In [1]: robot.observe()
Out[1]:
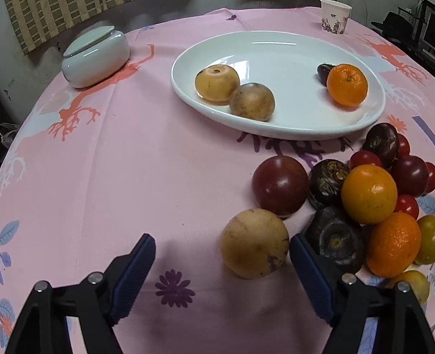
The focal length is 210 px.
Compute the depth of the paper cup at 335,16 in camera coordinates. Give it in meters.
It's about 0.294 m away.

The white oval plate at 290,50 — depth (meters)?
It's roughly 0.275 m from the lens.

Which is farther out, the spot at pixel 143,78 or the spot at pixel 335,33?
That's the spot at pixel 335,33.

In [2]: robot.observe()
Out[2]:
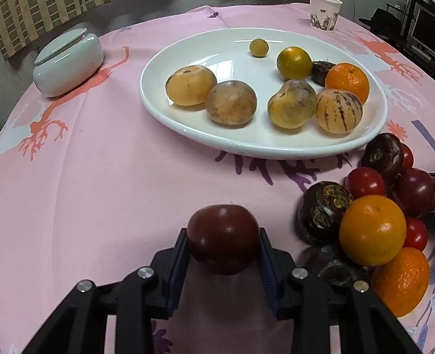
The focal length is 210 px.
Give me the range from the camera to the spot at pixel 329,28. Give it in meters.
About 0.311 m.

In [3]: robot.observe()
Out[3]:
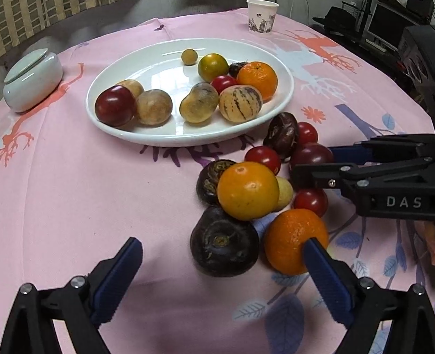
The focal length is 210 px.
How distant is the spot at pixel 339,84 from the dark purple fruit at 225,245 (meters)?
Just about 0.322 m.

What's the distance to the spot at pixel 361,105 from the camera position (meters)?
Roughly 0.256 m.

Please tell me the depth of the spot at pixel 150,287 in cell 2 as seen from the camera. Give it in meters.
About 0.072 m from the camera.

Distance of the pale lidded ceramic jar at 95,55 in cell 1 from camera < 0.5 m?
Yep.

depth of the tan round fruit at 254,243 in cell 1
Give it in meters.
The camera is 0.106 m from the tan round fruit at 254,243 in cell 1.

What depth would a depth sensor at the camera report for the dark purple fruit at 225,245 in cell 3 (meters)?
It's about 0.128 m away.

